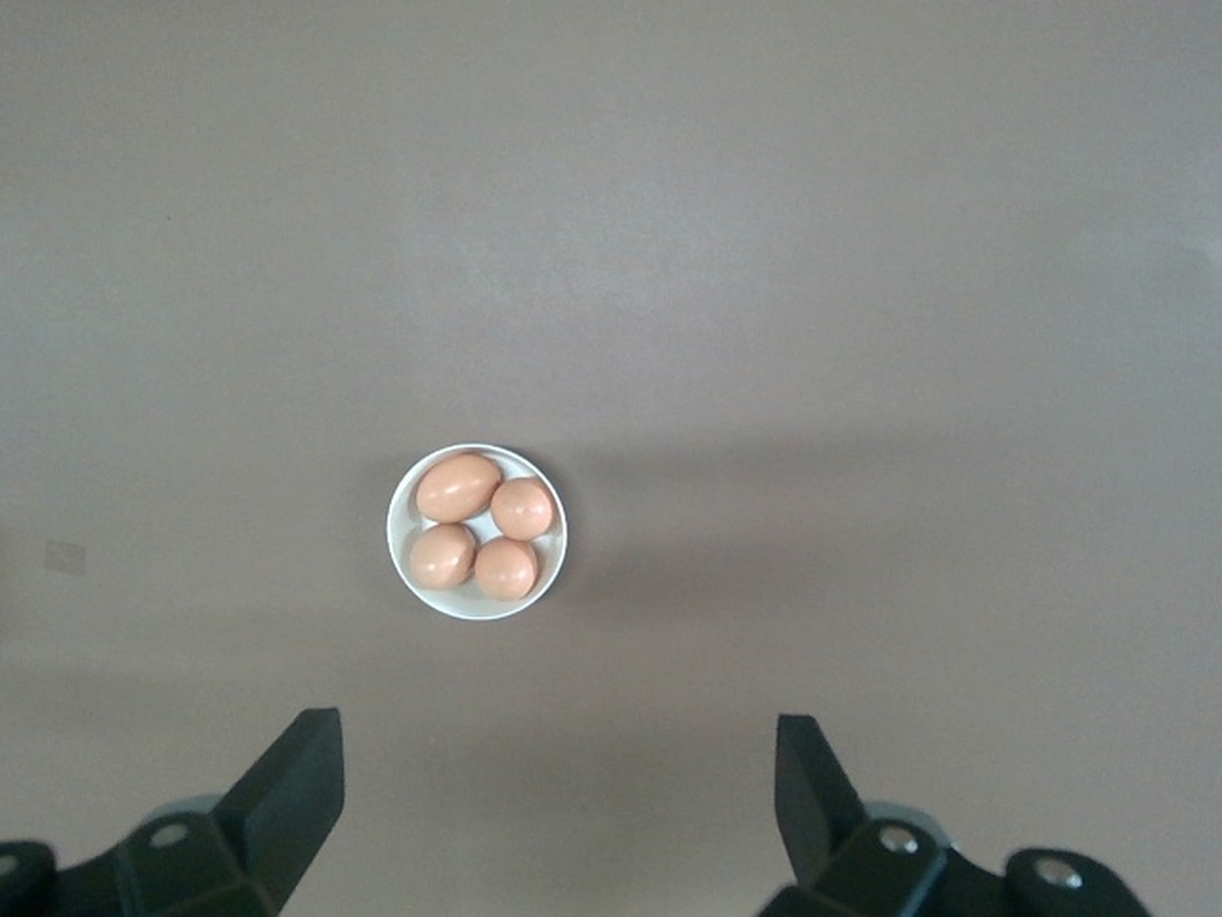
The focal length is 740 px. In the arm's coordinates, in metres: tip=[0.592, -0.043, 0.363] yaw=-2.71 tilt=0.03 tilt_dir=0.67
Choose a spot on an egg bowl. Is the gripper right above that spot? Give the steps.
Egg bowl: pixel (464, 602)
Going straight down, the gripper lands at: (609, 482)
Offset right in the picture ~ -0.098 m
Offset up in the picture ~ -0.076 m
Picture right, in the arm's axes = (cos(yaw), sin(yaw)) = (cos(-2.71), sin(-2.71)) = (-0.908, -0.418)
Picture up, in the arm's axes = (-sin(yaw), cos(yaw)) = (0.418, -0.908)
Move = offset right * picture right + offset up * picture up = -0.098 * (-0.908, -0.418) + (-0.076) * (0.418, -0.908) = (0.057, 0.110) m
Target = tip + move = (0.592, -0.043) + (0.057, 0.110) = (0.649, 0.067) m
Distance to move = sqrt(0.057**2 + 0.110**2) = 0.124 m
Lined up (within 0.02 m)? 0.124 >= 0.02, so no
